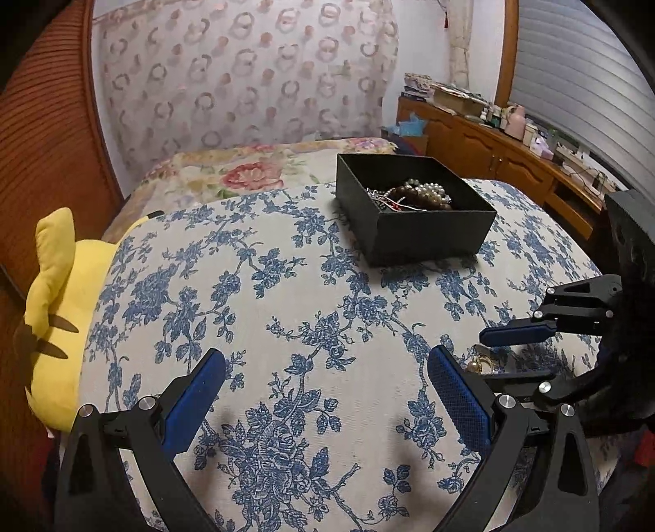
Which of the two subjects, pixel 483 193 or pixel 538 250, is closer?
pixel 538 250

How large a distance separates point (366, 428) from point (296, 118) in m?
2.08

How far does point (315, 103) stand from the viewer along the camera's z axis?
1.64 metres

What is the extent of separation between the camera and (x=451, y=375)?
0.282 ft

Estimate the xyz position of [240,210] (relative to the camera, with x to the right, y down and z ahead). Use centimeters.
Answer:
(-10.2, -7.9, 27.4)

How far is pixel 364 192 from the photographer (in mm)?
196

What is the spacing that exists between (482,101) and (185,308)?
203.1cm

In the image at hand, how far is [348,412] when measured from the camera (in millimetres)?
135

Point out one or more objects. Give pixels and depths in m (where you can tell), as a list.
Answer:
- floral cover [246, 172]: 0.976 m
- wooden dresser [512, 164]: 1.035 m
- ring [481, 363]
- yellow plush toy [57, 311]

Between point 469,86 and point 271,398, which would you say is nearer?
point 271,398

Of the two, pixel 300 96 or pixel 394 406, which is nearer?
pixel 394 406

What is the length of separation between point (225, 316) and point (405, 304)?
13.8 centimetres

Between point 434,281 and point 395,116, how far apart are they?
2.31m

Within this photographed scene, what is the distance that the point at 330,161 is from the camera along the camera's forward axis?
1066 mm

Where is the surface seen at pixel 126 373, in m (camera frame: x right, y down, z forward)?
(-0.151, 0.072, 0.135)

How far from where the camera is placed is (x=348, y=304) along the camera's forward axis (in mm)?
190

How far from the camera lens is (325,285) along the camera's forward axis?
202mm

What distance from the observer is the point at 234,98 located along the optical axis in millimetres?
1409
